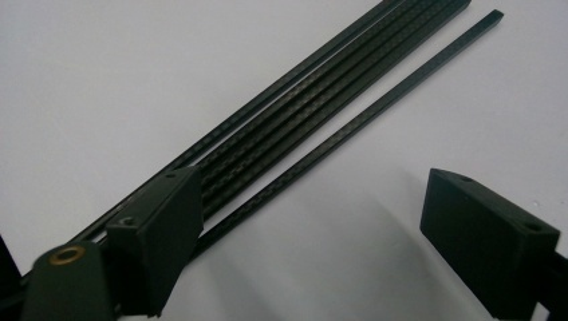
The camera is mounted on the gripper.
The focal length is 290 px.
The distance from the surface at (442,67) to the surface at (177,193) is 138 millimeters.
Going straight from the surface at (172,34) to the surface at (257,52) covers 50 millimeters.
Taking the surface at (383,296) as the reference, the surface at (257,52) is farther away by 50 millimeters.
Of the surface at (197,121) and the surface at (172,34), the one farther from the camera is the surface at (172,34).
Of the two, the surface at (177,193) and the surface at (442,67), the farther is the surface at (442,67).
The surface at (197,121) and the surface at (383,296) are 103 millimeters apart.
The scene depth at the surface at (551,173) is 118 millimeters.
